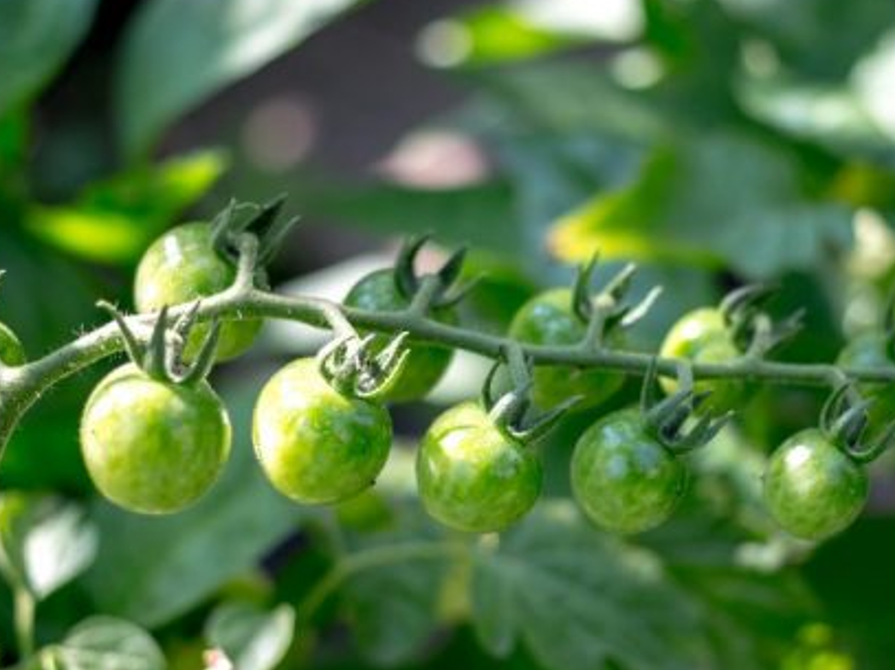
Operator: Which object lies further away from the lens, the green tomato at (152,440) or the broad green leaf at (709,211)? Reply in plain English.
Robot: When the green tomato at (152,440) and the broad green leaf at (709,211) are compared by camera distance, the farther is the broad green leaf.
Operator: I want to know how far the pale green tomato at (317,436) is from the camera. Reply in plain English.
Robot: In this image, the depth of the pale green tomato at (317,436) is roughly 396 mm.
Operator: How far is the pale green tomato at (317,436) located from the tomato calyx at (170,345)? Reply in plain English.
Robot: The vector from the pale green tomato at (317,436) to the tomato calyx at (170,345) has a length of 24 mm.
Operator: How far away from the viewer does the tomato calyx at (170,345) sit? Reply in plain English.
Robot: In camera coordinates, the tomato calyx at (170,345) has a depth of 391 mm.
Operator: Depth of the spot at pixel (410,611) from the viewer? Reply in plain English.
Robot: Looking through the camera, the spot at pixel (410,611) is about 590 mm away.
